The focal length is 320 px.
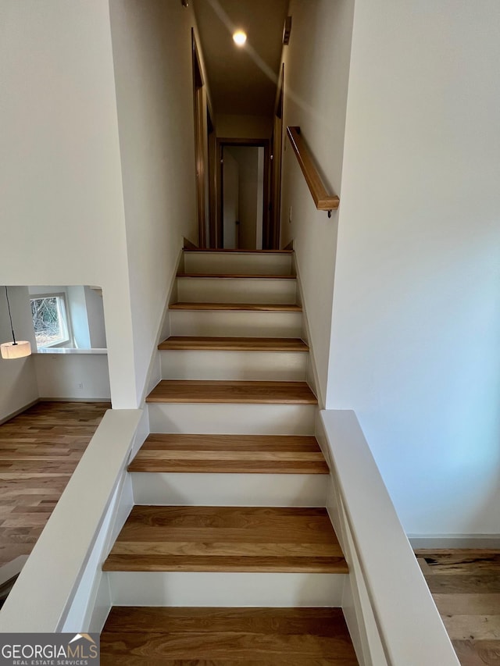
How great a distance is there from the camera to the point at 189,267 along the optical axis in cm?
261

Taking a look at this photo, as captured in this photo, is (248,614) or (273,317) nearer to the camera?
(248,614)

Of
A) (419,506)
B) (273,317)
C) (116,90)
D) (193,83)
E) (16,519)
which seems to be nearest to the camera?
(116,90)

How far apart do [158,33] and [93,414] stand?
4242mm

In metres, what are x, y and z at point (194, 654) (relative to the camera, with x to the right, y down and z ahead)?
(-0.18, 1.02, 1.00)

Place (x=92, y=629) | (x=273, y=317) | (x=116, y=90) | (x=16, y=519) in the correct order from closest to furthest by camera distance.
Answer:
(x=92, y=629) < (x=116, y=90) < (x=273, y=317) < (x=16, y=519)

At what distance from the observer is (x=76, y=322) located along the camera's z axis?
13.3 ft

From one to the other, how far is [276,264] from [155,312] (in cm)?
120

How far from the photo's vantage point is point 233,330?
6.76 feet

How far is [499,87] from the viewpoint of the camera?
1.21 metres

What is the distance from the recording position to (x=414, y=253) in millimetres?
1337

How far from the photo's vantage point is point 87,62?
119cm

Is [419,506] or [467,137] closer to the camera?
[467,137]

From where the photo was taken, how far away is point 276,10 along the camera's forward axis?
298 cm

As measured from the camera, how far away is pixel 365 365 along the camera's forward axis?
4.67ft

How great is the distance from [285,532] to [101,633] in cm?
70

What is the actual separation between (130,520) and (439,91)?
210cm

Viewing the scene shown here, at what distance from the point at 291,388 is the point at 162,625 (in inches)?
42.6

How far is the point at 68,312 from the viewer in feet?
12.9

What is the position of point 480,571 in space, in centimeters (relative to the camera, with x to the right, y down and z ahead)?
(109, 112, 149)

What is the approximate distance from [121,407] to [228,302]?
1091 mm

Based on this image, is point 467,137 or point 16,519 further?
point 16,519

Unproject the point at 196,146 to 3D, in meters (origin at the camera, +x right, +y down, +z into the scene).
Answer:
(-0.57, -1.98, 3.35)
